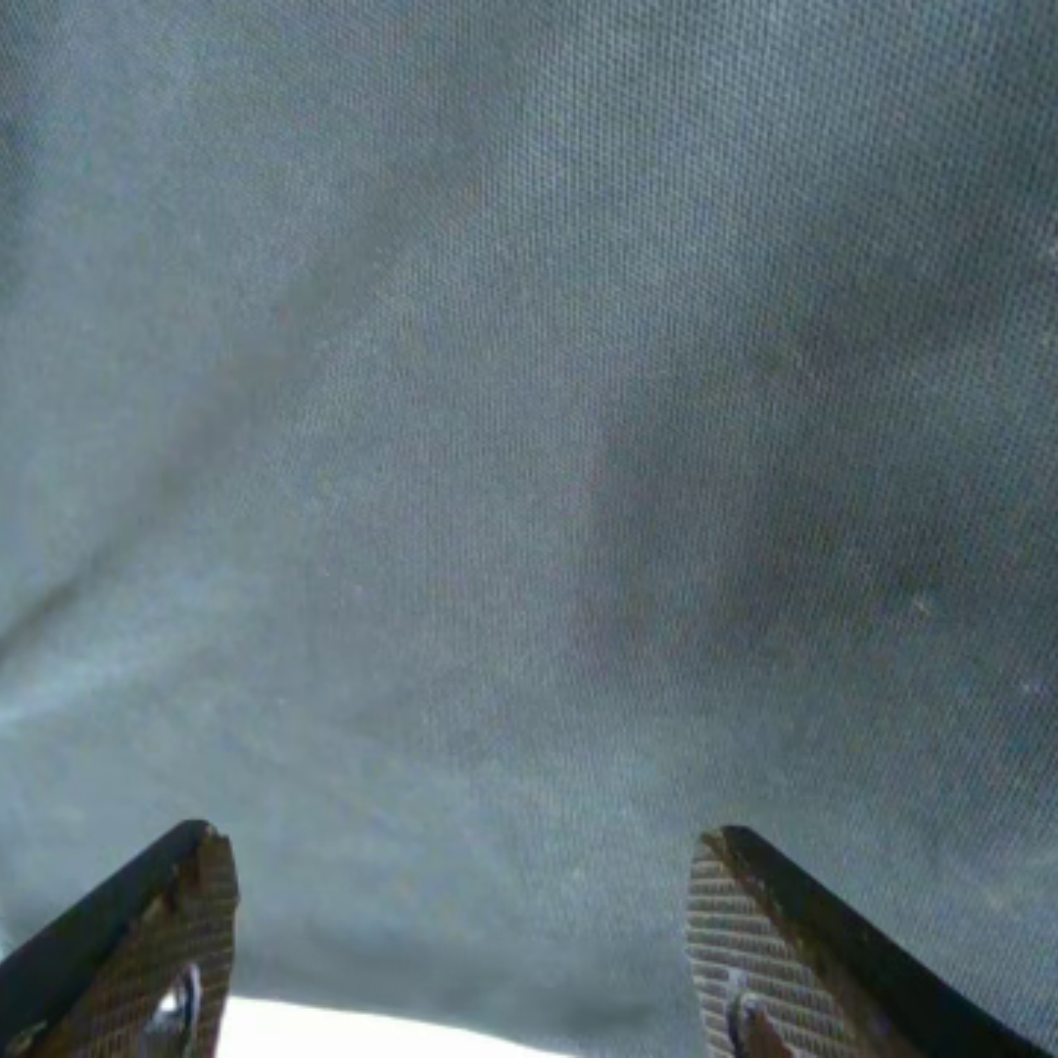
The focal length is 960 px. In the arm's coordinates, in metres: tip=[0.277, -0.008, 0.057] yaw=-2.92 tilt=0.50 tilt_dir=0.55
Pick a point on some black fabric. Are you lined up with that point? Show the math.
Black fabric: at (471, 442)
Where the gripper would land: (667, 535)
Gap right in the image: about -0.034 m
Gap up in the image: about 0.008 m
Image right, in the arm's axes = (cos(yaw), sin(yaw)) = (cos(-2.92), sin(-2.92)) = (-0.976, -0.220)
Image up, in the arm's axes = (-sin(yaw), cos(yaw)) = (0.220, -0.976)
Move = gap right * image right + gap up * image up = -0.034 * (-0.976, -0.220) + 0.008 * (0.220, -0.976) = (0.035, 0.000) m
Goal = tip + move = (0.277, -0.008) + (0.035, 0.000) = (0.312, -0.008) m
Distance to move = sqrt(0.035^2 + 0.000^2) = 0.035 m
Lined up (within 0.02 m)? 0.035 >= 0.02, so no
